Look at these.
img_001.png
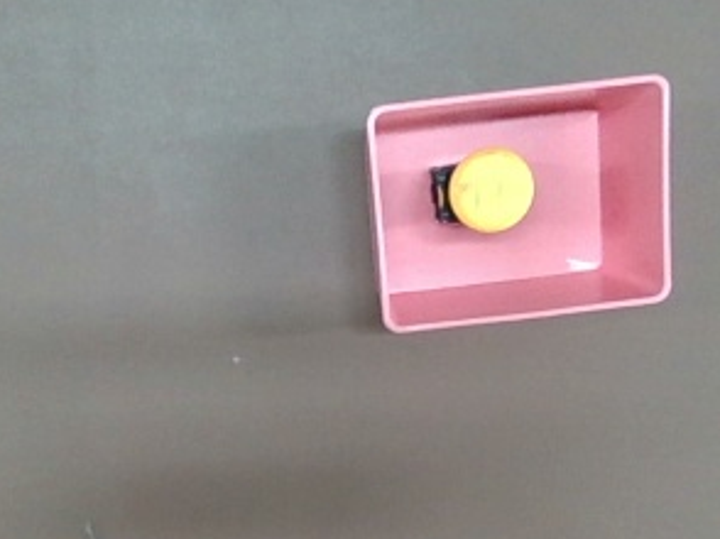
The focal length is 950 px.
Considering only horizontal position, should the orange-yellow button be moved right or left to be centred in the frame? left
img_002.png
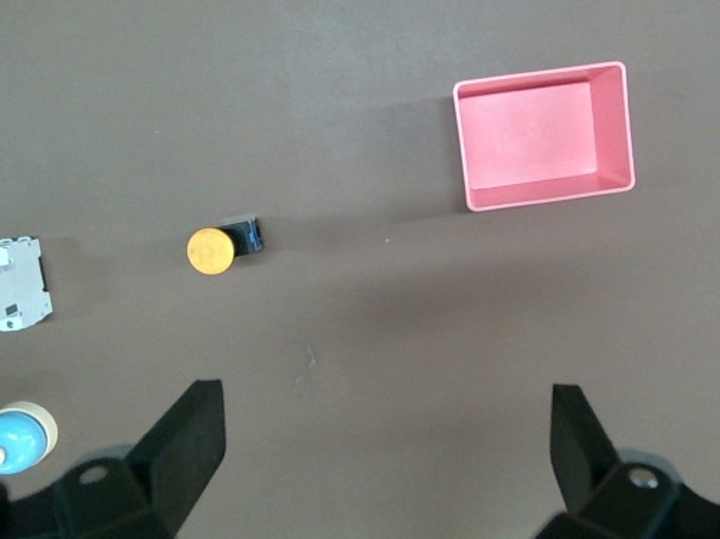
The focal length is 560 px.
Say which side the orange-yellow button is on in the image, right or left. left
